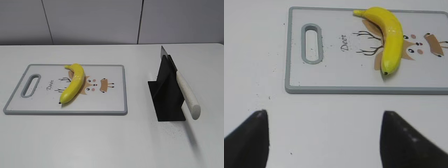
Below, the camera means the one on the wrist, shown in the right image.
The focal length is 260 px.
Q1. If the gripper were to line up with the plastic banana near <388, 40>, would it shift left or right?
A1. right

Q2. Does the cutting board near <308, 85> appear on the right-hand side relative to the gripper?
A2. nope

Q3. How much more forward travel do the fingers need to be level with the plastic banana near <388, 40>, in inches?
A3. 14.0

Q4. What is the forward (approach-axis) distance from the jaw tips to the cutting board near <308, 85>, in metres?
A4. 0.284

